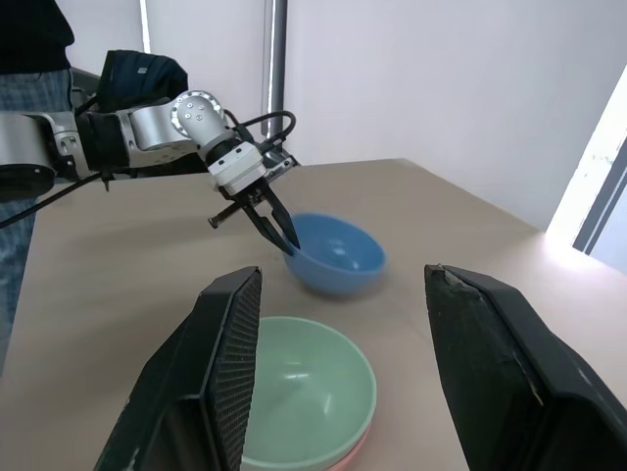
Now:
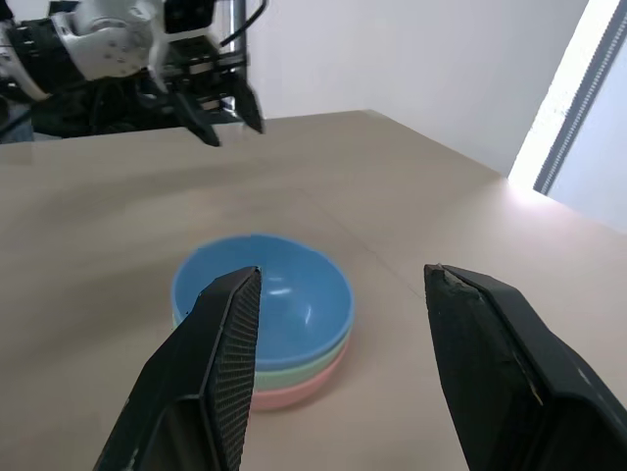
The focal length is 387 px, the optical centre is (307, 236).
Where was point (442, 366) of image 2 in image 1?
on the gripper
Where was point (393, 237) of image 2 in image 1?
[418, 296]
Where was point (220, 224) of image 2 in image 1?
hidden
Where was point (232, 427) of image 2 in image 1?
on the gripper
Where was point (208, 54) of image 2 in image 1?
moved
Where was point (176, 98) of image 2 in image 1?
moved
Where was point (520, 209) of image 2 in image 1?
[559, 268]
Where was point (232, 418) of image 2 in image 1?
on the gripper
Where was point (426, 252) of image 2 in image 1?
hidden
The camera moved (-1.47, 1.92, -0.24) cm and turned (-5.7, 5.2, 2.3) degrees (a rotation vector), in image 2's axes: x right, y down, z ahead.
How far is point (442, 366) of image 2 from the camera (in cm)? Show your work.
In image 1: it moves with the camera, so can't triangulate
Estimated depth: about 8.9 cm
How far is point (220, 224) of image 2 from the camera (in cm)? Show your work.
In image 1: hidden, so can't triangulate
Estimated depth: about 47.6 cm
